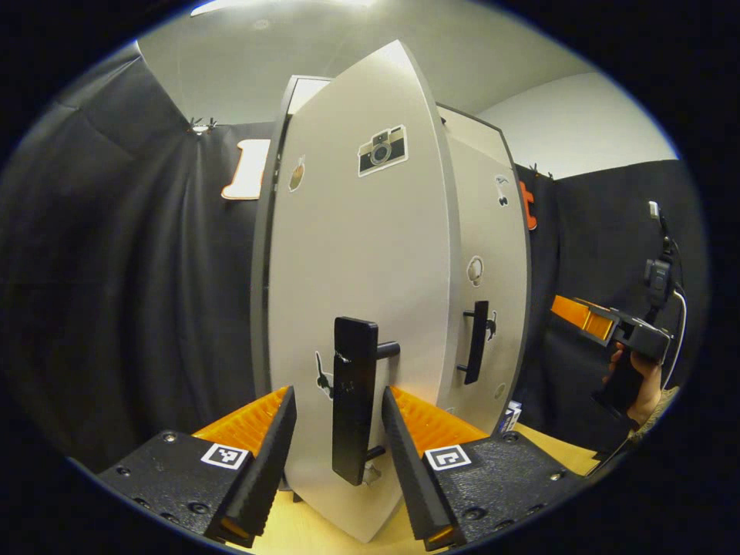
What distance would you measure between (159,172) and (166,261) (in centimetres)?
33.1

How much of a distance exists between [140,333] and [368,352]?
0.696 m

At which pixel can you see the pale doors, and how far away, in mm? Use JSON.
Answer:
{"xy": [358, 255], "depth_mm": 197}

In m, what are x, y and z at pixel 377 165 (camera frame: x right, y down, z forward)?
(0.008, -0.107, 0.188)

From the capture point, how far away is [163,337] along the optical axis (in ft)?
1.774

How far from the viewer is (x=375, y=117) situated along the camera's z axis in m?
0.192

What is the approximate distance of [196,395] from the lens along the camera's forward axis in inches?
24.20

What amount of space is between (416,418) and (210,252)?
2.638 ft

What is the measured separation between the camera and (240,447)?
0.230 ft

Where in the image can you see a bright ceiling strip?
[233, 1]

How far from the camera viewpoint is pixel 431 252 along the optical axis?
0.152m

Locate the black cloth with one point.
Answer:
(118,269)

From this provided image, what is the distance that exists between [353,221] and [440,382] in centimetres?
15.6

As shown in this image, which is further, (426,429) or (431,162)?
(431,162)

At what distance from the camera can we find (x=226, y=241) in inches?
27.35

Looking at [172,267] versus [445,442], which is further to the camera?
[172,267]

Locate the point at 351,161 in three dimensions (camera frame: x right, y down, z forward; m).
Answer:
(-0.014, -0.125, 0.210)

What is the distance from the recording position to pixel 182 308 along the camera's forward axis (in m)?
0.632

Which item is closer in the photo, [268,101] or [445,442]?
[445,442]

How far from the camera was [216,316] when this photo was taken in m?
0.678
